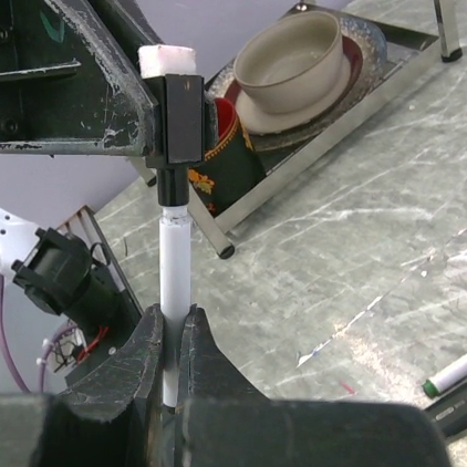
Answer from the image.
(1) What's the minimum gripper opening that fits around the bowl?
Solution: 13.3 cm
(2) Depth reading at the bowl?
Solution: 63.0 cm
